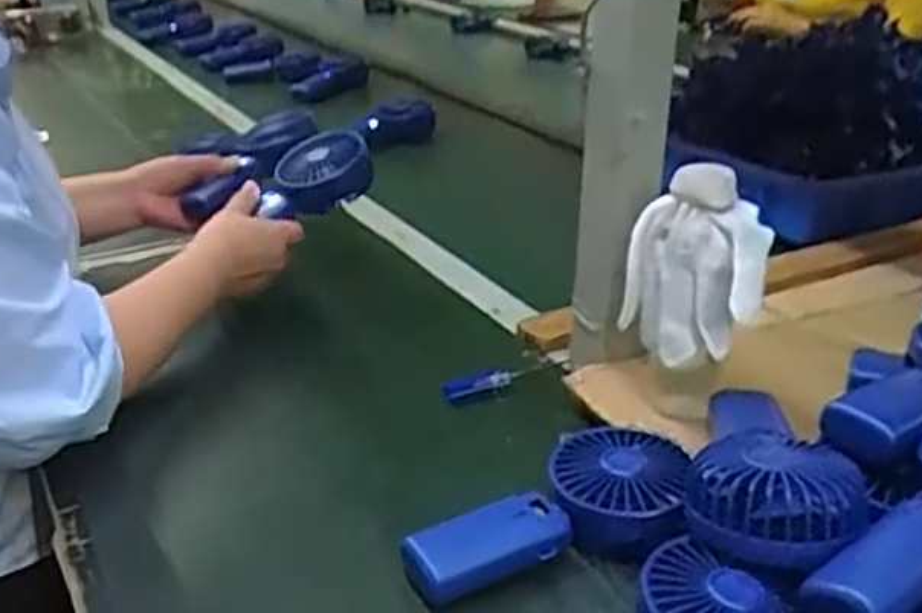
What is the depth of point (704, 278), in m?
0.58
